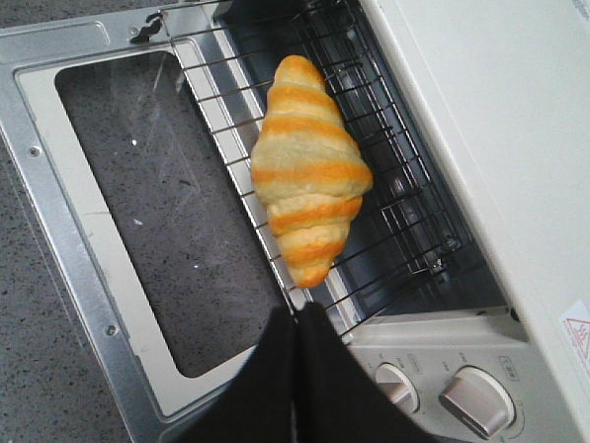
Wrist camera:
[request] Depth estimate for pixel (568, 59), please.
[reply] 32.3 cm
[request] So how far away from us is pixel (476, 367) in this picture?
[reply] 28.1 cm
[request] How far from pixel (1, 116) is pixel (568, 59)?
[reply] 36.5 cm
